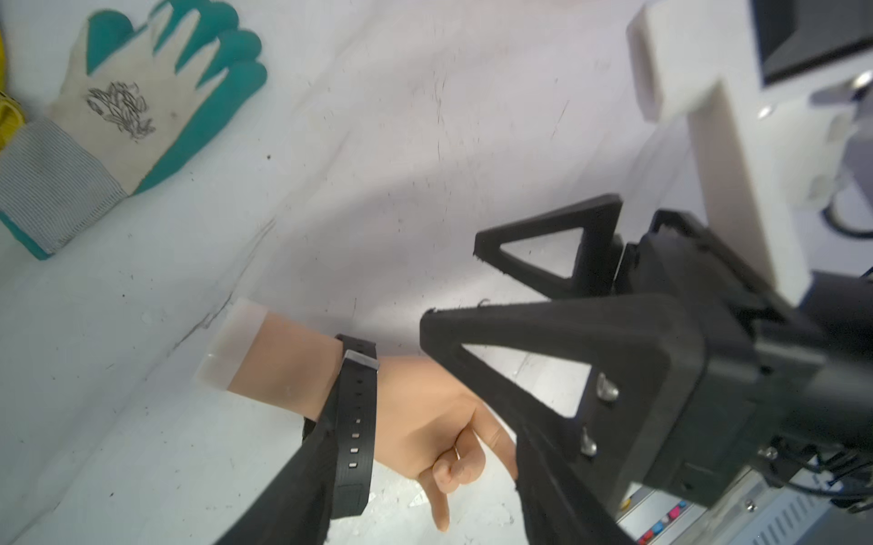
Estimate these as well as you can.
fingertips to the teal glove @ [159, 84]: 315 millimetres.
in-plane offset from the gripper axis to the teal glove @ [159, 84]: Left 210 millimetres; up 101 millimetres.
